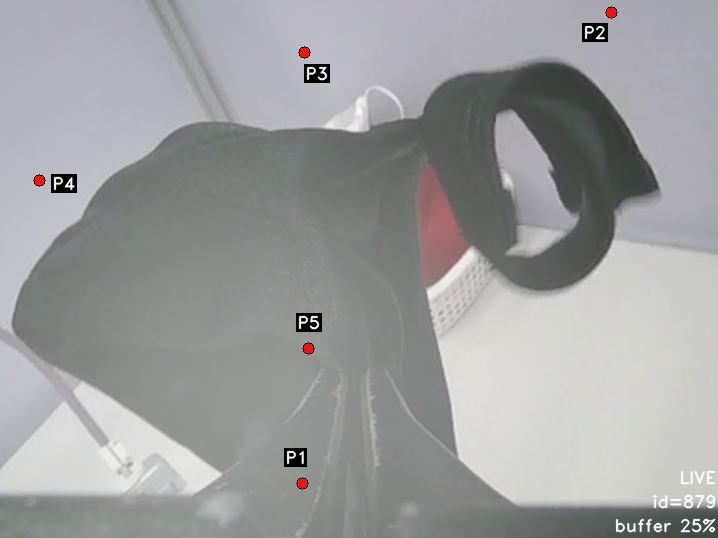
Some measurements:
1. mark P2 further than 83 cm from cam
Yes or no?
No
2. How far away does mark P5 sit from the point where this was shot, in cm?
Approx. 14.1 cm
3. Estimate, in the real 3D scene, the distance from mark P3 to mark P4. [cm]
Approx. 34.3 cm
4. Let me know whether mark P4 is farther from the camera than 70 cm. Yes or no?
Yes
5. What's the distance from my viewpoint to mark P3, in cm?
Approx. 86.5 cm
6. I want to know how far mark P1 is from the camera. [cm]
Approx. 8.4 cm
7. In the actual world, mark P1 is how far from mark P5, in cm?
Approx. 5.8 cm
